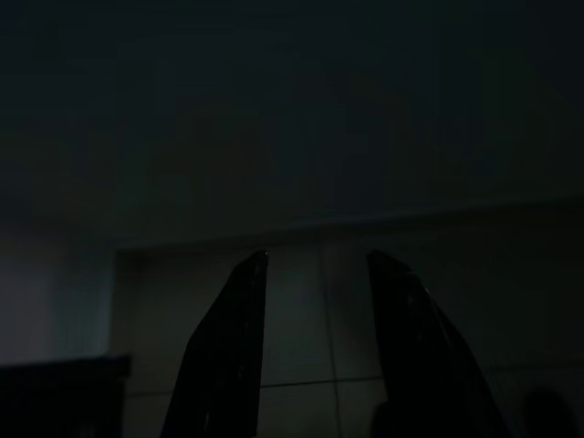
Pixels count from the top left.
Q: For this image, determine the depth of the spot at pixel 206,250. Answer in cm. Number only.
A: 82.2
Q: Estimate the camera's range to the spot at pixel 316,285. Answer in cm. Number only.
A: 74.2
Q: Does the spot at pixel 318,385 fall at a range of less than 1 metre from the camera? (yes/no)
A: Yes.
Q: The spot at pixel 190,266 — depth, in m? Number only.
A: 0.816
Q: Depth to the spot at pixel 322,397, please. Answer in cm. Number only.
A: 66.8
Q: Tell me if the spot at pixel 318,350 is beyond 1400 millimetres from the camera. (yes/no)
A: No.
